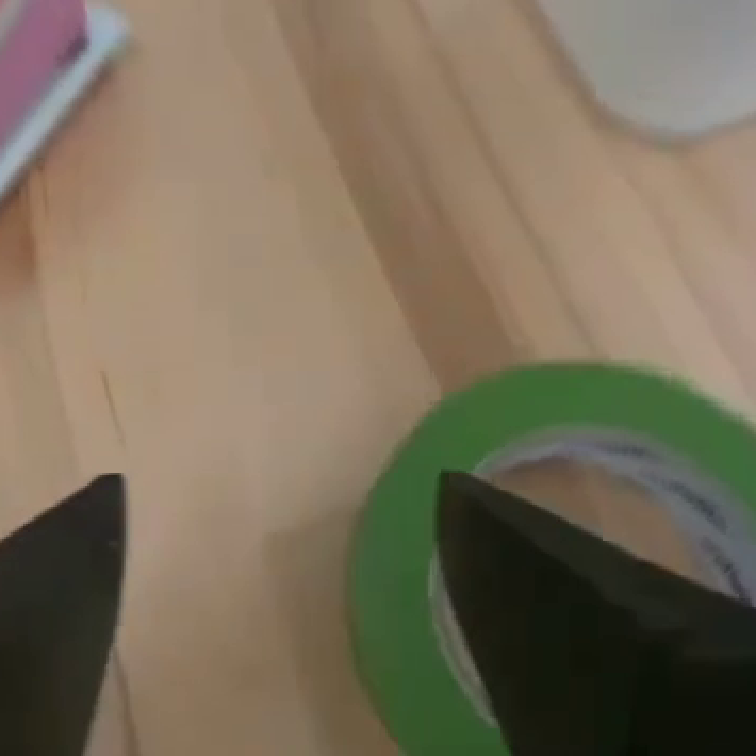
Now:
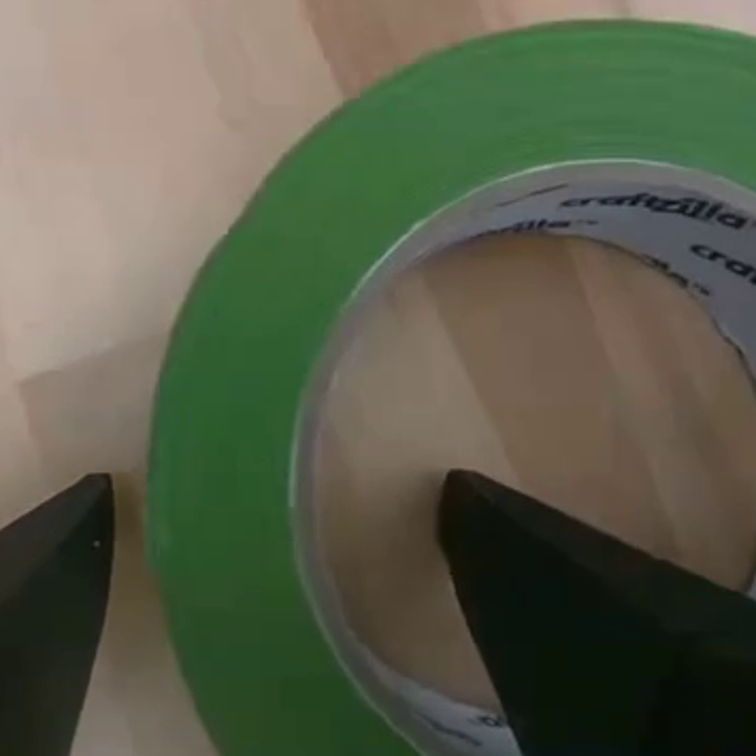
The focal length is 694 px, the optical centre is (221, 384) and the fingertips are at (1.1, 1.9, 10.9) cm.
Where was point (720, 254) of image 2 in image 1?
[655, 476]
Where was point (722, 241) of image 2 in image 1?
[654, 469]
